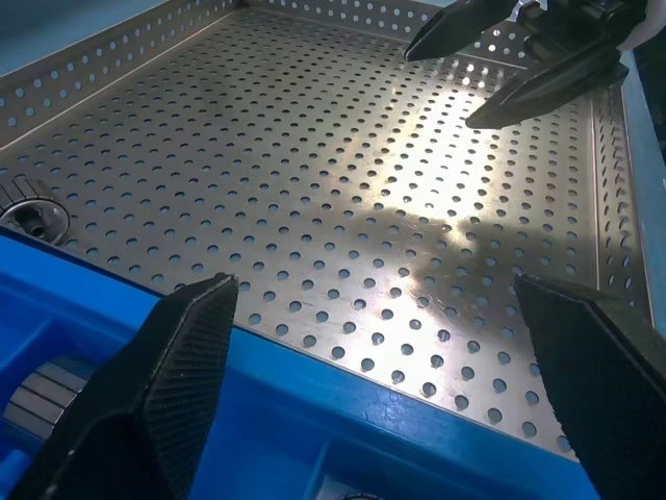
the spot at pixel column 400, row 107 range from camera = 13.7 inches
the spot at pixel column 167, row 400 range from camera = 2.5 inches
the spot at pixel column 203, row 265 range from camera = 8.9 inches
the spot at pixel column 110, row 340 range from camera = 5.7 inches
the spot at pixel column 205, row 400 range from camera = 3.1 inches
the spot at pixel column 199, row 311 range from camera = 3.1 inches
